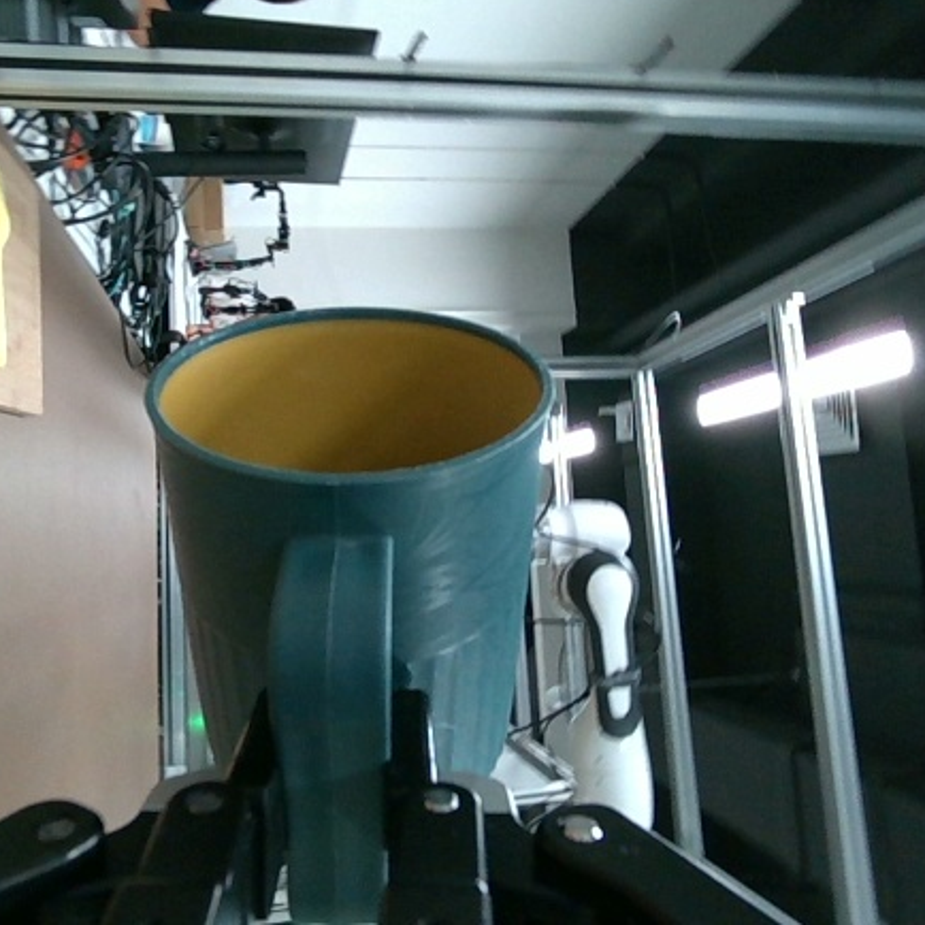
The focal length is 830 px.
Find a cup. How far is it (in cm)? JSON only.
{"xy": [350, 450], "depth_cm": 20.2}
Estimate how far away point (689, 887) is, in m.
0.097
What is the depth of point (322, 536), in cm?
13.4
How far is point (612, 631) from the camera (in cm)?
122.9
